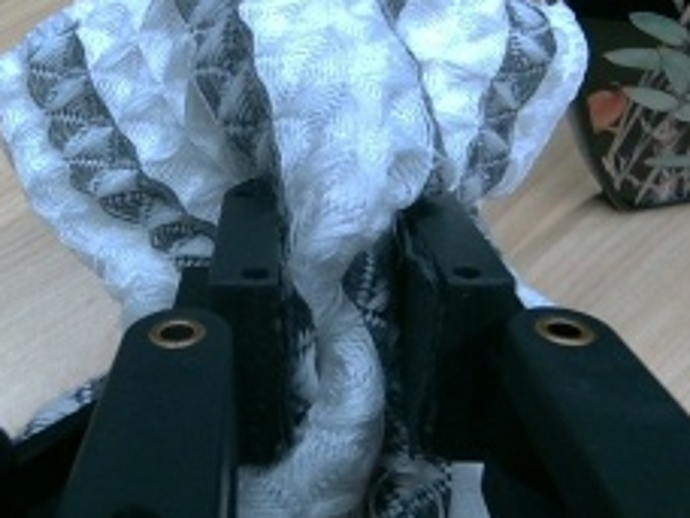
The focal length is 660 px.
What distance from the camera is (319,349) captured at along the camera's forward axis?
0.092m

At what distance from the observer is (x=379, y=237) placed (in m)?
0.094

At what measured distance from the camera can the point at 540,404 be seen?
0.220ft

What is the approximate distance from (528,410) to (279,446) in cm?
3.2

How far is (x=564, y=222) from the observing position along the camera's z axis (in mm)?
220

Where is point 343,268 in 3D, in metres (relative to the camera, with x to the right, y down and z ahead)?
(0.000, 0.001, 0.092)

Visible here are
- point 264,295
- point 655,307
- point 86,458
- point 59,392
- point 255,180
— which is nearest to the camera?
point 86,458

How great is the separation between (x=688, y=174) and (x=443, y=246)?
6.15 inches

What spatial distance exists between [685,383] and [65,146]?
178 millimetres

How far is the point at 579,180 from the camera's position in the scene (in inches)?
9.05

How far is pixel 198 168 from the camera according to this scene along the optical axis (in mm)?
100

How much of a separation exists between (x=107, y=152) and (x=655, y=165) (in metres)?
0.167

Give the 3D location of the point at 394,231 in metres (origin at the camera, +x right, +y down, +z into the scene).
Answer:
(0.007, -0.004, 0.096)

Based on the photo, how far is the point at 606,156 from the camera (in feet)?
0.655

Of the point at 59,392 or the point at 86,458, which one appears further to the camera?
the point at 59,392

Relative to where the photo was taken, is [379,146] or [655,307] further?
[655,307]

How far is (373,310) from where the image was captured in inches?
3.68

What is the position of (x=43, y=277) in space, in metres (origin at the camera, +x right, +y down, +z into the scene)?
(-0.091, 0.005, 0.191)

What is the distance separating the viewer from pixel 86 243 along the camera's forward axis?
108 millimetres

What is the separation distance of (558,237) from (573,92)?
0.101 metres

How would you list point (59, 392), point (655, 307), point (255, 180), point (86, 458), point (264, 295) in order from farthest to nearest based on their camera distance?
point (655, 307)
point (59, 392)
point (255, 180)
point (264, 295)
point (86, 458)

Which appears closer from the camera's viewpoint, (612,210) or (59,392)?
(59,392)

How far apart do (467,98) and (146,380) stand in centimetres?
7.1
